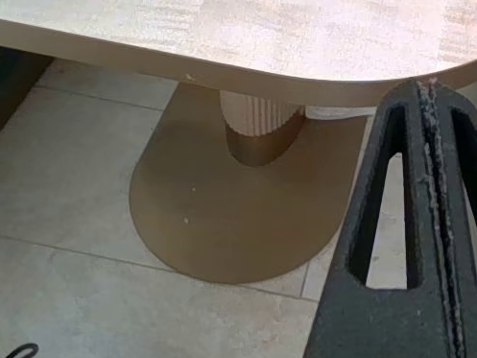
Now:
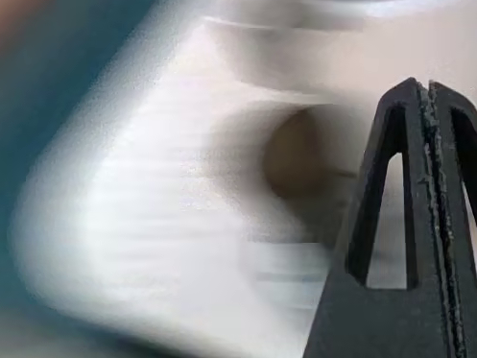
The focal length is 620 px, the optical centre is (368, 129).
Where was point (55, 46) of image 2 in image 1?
out of view
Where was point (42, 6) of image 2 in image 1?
out of view
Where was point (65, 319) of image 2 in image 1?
out of view
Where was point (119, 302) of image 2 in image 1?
out of view
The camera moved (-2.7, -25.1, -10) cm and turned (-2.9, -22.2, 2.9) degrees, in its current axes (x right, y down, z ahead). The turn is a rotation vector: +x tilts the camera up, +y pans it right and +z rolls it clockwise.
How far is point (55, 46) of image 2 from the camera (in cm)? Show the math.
Same point in image 1: out of view, so can't triangulate
Estimated depth ≈ 130.4 cm
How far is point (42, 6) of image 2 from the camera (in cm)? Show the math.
Same point in image 1: out of view, so can't triangulate
Estimated depth ≈ 127.6 cm
